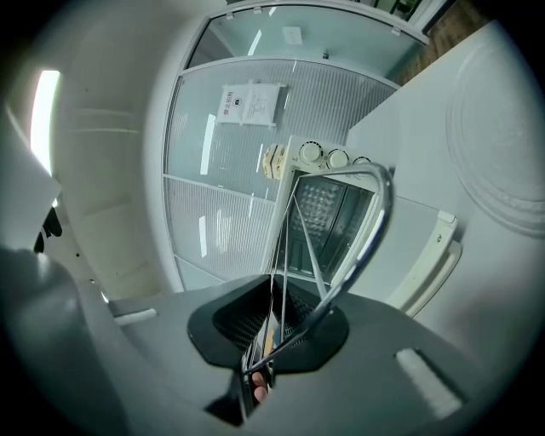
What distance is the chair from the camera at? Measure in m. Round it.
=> not in the image
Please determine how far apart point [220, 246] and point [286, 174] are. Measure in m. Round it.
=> 1.14
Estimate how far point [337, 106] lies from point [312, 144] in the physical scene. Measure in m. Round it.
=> 0.74
